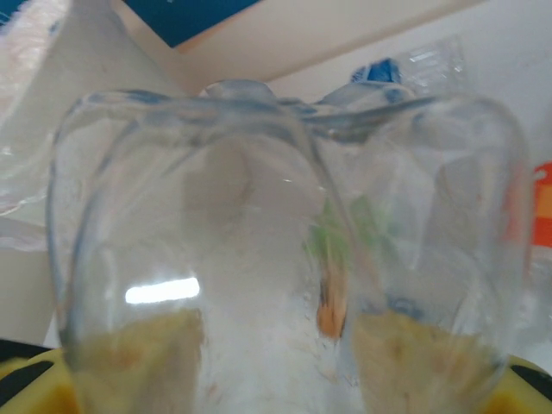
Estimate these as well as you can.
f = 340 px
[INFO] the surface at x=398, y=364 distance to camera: 0.066m
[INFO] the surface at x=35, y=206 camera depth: 0.311m
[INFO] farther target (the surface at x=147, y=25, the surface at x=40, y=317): the surface at x=40, y=317
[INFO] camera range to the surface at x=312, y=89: 0.522m
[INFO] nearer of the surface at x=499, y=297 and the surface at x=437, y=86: the surface at x=499, y=297
